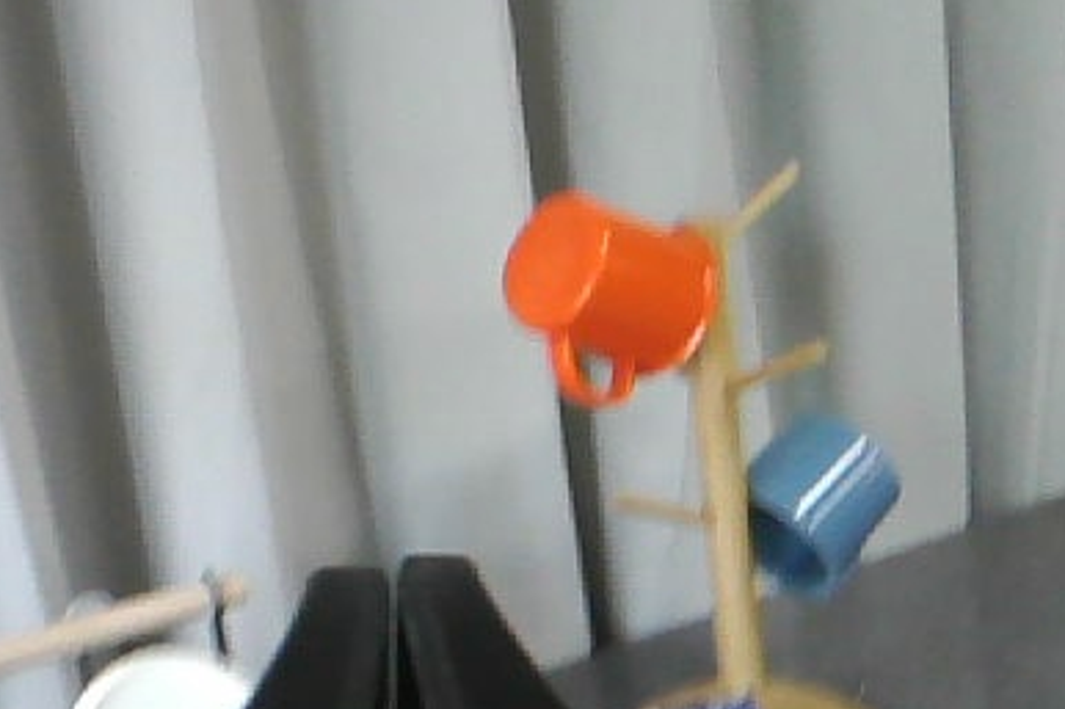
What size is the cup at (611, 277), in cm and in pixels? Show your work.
Physical size ~ 9.1 cm
Edges: (559, 194), (667, 367)
Size in the image = sqrt((667 - 559)**2 + (367 - 194)**2) = 204 px
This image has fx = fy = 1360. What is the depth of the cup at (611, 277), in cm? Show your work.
Depth = focal length * physical size / size in the image = 1360 * 9.1 / 204 = 60.7 cm
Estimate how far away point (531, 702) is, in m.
0.090
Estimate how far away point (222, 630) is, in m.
0.543
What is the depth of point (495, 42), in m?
0.700
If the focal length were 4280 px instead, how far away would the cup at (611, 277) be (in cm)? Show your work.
Depth = focal length * physical size / size in the image = 4280 * 9.1 / 204 = 190.9 cm
